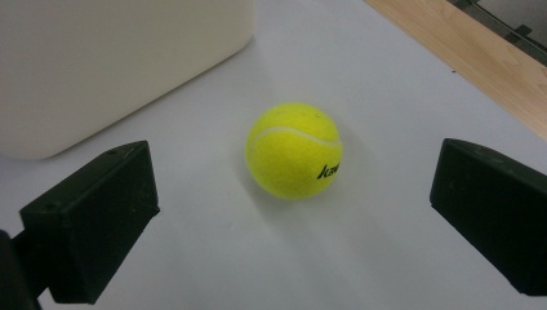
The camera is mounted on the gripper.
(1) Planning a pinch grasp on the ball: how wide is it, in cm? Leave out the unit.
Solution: 6.4
